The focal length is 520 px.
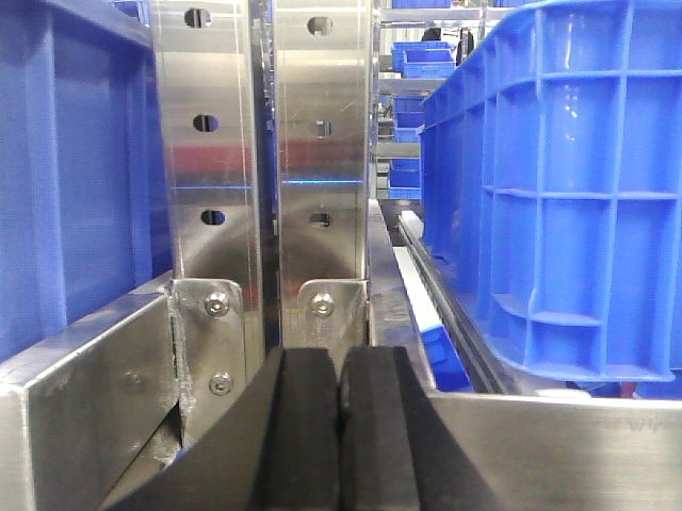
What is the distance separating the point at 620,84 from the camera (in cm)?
22.2

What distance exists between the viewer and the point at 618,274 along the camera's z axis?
238 mm

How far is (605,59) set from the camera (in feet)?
0.737

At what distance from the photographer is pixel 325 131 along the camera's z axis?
276 millimetres

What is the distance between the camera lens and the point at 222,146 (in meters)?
0.275

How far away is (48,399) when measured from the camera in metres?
0.189

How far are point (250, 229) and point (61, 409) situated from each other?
0.409 feet

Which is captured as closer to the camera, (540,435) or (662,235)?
(540,435)

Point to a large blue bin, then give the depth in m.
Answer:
(565, 203), 0.236 m

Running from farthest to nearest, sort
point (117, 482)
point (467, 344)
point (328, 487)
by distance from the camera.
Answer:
point (467, 344) → point (117, 482) → point (328, 487)

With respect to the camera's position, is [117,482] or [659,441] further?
[117,482]

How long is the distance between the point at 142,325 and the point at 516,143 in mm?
204

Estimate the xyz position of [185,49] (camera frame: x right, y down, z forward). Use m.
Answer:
(-0.073, -0.090, 0.264)

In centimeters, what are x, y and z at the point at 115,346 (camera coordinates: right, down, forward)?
(-9.8, 5.3, 24.1)

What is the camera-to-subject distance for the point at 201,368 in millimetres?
306

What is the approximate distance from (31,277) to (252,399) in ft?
0.584

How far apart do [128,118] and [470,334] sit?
0.245 meters

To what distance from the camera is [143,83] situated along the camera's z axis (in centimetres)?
31.8
